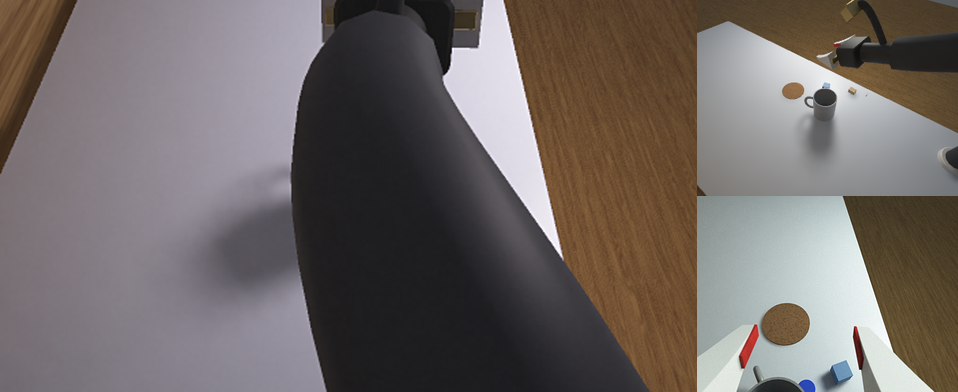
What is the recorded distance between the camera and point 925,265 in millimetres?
1707

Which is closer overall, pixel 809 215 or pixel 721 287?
pixel 721 287

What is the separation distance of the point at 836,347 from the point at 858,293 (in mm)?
155

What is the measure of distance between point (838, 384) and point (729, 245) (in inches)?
17.48

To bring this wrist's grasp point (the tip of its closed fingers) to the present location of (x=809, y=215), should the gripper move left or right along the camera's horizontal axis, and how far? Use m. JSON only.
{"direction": "left", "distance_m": 0.044}

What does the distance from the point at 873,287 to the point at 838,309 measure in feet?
3.475

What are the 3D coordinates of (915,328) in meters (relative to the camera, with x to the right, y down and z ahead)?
(0.566, 0.221, 1.321)

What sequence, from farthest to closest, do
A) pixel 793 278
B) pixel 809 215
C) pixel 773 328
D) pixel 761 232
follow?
pixel 809 215 → pixel 761 232 → pixel 793 278 → pixel 773 328

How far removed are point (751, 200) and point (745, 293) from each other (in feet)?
1.269

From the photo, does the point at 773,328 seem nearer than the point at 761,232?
Yes

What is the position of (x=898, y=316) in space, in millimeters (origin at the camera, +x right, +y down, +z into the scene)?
(467, 147, 1360)

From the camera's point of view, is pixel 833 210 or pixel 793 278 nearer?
pixel 793 278

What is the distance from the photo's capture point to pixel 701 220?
59.5cm

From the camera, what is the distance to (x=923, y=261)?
1731mm

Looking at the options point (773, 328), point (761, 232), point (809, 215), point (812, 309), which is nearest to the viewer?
point (773, 328)

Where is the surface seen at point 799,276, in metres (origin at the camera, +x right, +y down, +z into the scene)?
(-0.070, -0.044, 0.518)

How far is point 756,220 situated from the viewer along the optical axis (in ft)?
2.062

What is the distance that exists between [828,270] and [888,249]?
137.0 centimetres

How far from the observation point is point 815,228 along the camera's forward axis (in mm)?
645

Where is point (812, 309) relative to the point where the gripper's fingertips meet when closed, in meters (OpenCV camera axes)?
(-0.020, 0.011, 0.324)

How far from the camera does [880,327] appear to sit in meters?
0.460

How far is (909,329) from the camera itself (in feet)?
4.300

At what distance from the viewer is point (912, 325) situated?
4.364 feet

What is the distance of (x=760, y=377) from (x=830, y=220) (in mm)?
545

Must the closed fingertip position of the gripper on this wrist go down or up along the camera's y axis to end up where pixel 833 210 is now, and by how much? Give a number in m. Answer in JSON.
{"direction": "up", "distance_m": 0.318}

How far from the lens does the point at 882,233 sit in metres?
1.891

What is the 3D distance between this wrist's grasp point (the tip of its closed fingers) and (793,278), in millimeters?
384
